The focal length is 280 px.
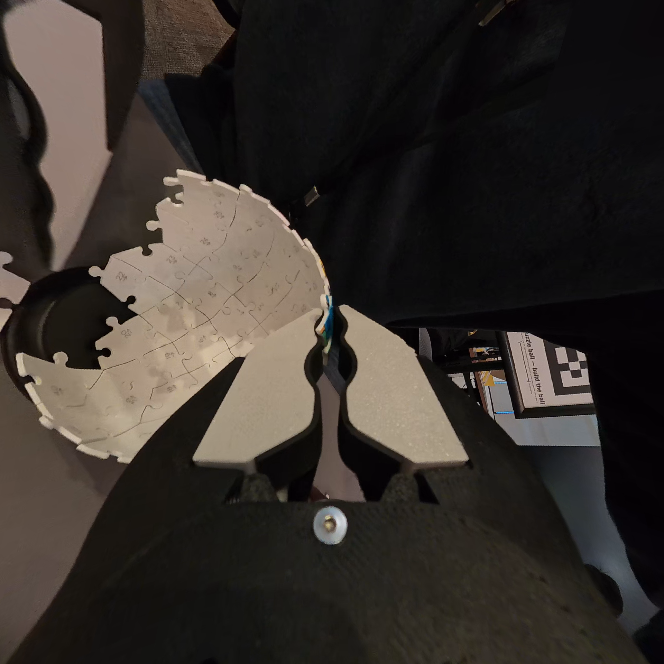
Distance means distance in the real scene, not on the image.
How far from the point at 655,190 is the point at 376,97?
6.56 inches

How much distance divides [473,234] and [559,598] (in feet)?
0.67

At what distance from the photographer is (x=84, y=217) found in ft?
0.42

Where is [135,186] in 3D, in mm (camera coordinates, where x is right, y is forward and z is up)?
(-135, 192, 101)

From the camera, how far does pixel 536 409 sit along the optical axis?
2.217ft

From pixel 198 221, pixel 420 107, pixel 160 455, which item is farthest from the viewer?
pixel 420 107

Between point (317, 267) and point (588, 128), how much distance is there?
165 millimetres

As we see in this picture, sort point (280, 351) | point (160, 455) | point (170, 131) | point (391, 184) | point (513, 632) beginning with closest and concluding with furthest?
point (513, 632), point (160, 455), point (280, 351), point (391, 184), point (170, 131)

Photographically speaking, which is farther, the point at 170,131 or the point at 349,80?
the point at 170,131

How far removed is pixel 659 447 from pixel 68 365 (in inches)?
14.99

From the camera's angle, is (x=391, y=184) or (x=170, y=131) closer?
(x=391, y=184)

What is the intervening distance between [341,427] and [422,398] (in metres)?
0.02

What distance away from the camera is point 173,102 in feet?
0.89

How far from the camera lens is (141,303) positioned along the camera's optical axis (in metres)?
0.17

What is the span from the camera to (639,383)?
207 mm

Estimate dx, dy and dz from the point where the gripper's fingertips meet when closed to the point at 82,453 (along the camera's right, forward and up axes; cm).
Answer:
(-13.0, 0.2, -7.4)

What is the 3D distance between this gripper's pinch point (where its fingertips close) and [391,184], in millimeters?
128

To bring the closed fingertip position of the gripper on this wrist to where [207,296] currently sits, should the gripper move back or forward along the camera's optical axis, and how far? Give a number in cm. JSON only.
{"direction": "forward", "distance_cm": 4.6}

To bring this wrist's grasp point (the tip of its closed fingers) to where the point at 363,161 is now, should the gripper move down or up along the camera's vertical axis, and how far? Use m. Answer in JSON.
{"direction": "up", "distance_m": 0.118}

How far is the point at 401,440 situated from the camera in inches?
2.65

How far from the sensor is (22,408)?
12.8 centimetres

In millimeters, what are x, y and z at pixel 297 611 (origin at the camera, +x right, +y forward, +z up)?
(-5, 40, -40)

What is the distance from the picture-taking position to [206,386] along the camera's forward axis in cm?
8.3

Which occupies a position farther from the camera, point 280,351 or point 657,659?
point 657,659

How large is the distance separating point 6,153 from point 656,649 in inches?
17.85

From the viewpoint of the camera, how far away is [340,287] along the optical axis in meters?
0.28

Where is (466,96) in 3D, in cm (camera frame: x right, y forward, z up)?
(8.2, 17.0, 14.4)
